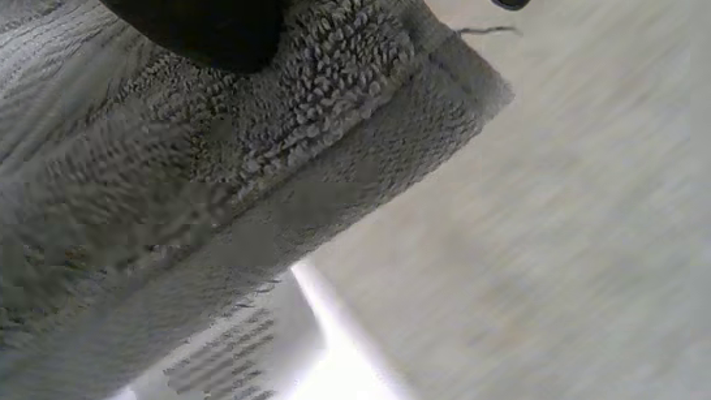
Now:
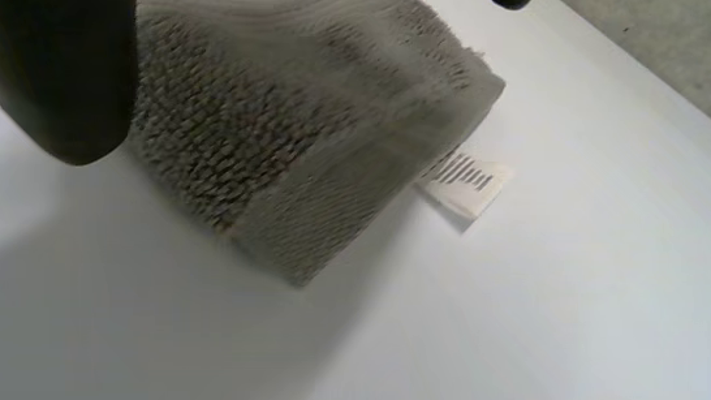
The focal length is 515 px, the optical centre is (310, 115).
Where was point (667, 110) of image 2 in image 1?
out of view
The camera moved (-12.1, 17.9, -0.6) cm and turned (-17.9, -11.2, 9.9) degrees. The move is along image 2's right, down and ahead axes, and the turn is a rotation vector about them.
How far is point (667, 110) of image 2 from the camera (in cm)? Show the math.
Match in image 1: out of view, so can't triangulate
Depth by eye ≈ 48.9 cm
